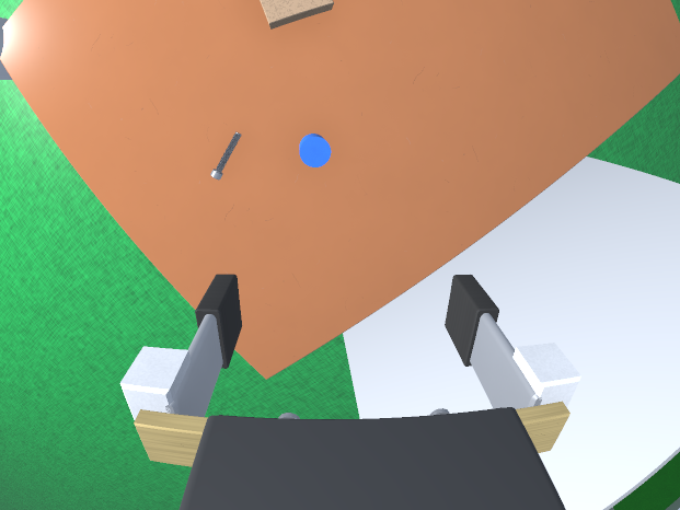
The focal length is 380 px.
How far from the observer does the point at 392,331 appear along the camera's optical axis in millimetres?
934

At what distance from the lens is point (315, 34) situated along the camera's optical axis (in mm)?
352

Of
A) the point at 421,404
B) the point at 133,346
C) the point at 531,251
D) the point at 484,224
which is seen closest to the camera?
the point at 484,224

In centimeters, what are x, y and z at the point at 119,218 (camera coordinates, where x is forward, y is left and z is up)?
(39.9, 26.1, 4.3)

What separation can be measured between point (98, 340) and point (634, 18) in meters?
1.76

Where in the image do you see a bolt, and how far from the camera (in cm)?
(226, 157), 38.1 cm

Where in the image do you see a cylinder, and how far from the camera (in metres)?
[314, 150], 0.353 metres

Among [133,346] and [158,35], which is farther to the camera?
[133,346]

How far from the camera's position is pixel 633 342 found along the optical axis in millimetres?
481

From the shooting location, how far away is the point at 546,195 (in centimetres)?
94.6

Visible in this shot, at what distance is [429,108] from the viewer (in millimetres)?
394

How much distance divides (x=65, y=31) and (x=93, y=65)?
0.215ft

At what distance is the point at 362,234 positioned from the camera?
441mm

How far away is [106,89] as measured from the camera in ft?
1.12

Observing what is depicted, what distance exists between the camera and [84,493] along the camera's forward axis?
1622 mm

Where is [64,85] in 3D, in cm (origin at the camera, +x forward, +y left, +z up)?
(33.1, 32.0, 19.7)

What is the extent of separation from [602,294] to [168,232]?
0.72m

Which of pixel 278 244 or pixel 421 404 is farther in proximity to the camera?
pixel 421 404

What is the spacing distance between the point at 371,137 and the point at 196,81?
20.0cm
